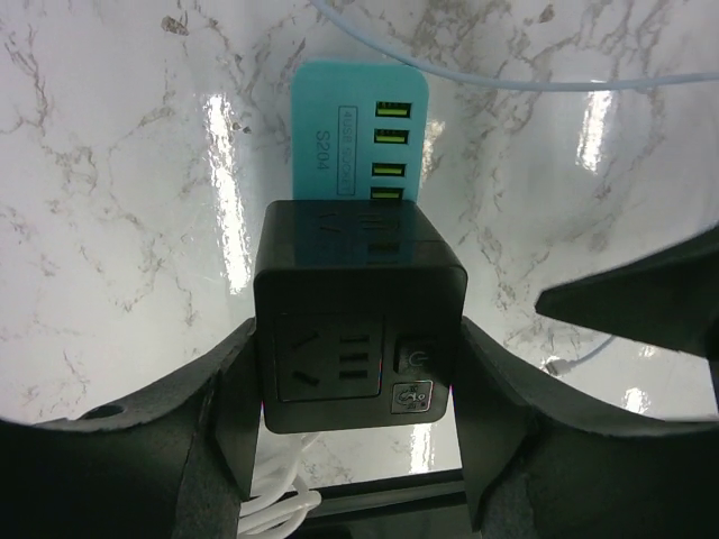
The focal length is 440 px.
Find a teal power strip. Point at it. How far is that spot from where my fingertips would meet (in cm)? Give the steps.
Where the fingertips would meet: pixel (361, 326), depth: about 14.9 cm
Teal power strip: pixel (357, 112), depth: about 15.4 cm
Ahead = object depth - fingertip depth = 15.4 - 14.9 = 0.5 cm
Right of the fingertips: about -0.1 cm
Down from the fingertips: about -7.4 cm
Total distance = sqrt(ahead^2 + right^2 + down^2) = sqrt(0.5^2 + (-0.1)^2 + (-7.4)^2) = 7.4 cm
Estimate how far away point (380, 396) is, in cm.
13.5
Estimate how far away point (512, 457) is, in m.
0.086
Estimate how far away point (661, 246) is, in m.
0.264
